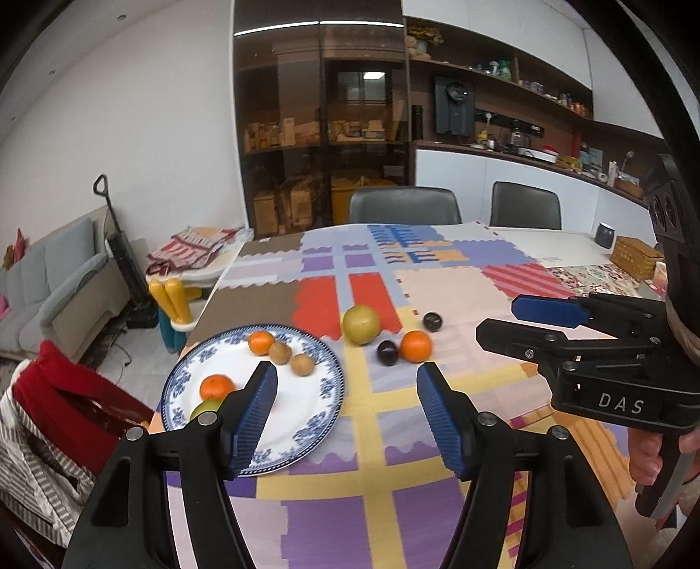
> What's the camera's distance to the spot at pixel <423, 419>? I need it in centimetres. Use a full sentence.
The range from the camera to the spot at pixel <423, 419> is 24.5 centimeters.
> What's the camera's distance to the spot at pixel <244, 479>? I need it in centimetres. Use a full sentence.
In this image, the depth of the spot at pixel <244, 479> is roughly 19.2 centimeters.
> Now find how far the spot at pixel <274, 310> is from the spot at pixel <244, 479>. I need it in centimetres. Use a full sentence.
Going straight from the spot at pixel <244, 479> to the spot at pixel <274, 310> covers 26.9 centimeters.
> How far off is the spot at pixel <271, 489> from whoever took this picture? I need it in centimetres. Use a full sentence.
The photo places the spot at pixel <271, 489> at a depth of 18.6 centimeters.
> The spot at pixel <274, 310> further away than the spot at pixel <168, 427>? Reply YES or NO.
YES.
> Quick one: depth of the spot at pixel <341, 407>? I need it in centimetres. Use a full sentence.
Along the camera's viewing axis, the spot at pixel <341, 407> is 26.4 centimeters out.
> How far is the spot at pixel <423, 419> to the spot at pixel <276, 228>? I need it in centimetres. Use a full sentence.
A straight line from the spot at pixel <423, 419> to the spot at pixel <276, 228> would be 131.6 centimeters long.
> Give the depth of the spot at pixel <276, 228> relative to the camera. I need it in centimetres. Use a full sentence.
The spot at pixel <276, 228> lies at roughly 137.7 centimeters from the camera.
